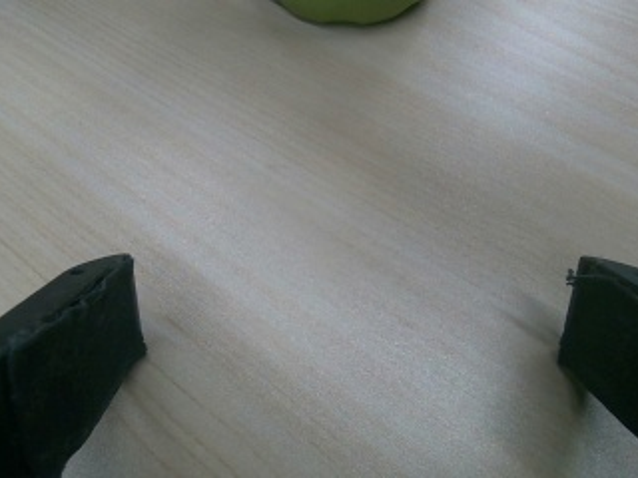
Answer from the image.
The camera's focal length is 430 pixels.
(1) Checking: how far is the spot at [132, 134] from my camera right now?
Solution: Around 12.4 cm.
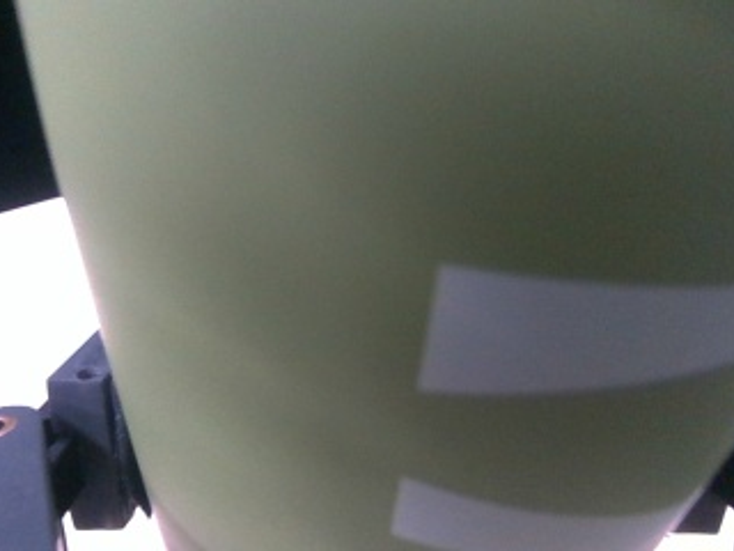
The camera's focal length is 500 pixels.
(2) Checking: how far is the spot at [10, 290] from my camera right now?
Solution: Around 36.0 cm.
